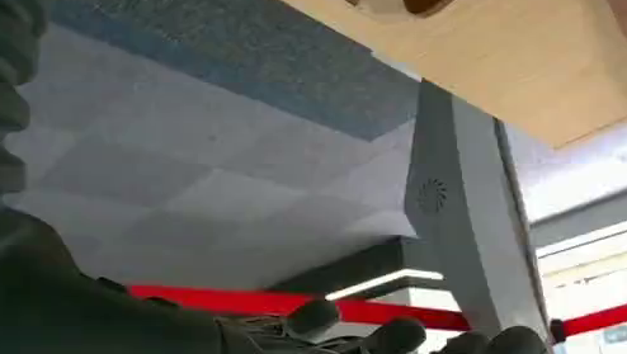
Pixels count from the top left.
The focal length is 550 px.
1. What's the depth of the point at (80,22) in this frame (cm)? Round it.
Its depth is about 153 centimetres.
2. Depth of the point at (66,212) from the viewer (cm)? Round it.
I'd estimate 262 centimetres.
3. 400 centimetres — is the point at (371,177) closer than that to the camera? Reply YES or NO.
YES
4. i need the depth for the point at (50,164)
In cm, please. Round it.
220 centimetres, roughly.
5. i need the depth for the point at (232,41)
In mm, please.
About 1618 millimetres from the camera.
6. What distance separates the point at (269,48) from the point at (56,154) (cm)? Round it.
approx 96 centimetres
